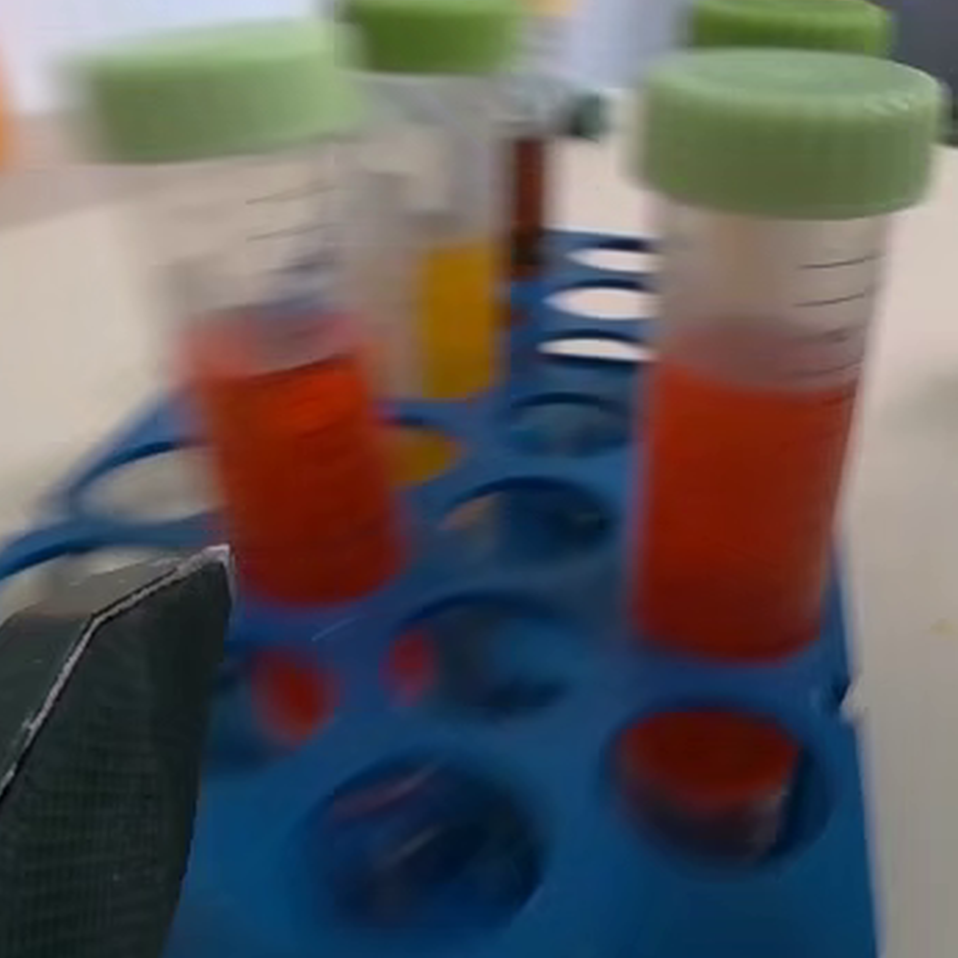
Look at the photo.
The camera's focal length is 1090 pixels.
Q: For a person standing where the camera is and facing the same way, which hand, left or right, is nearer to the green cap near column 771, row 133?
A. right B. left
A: A
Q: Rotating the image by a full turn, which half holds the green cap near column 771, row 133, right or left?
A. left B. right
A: B
